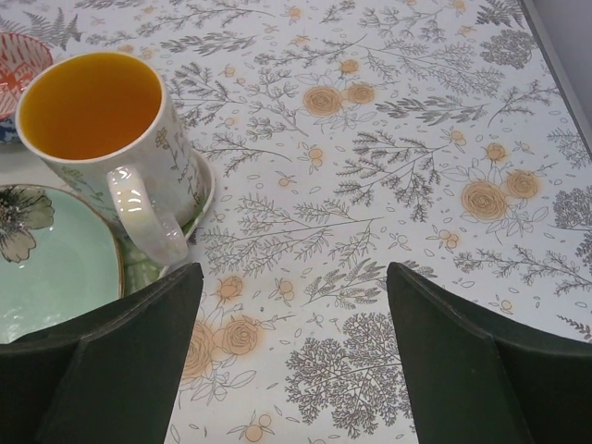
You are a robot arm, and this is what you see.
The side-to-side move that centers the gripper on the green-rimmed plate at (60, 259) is nineteen centimetres to the left.
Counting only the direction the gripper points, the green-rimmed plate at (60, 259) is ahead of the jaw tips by eight centimetres.
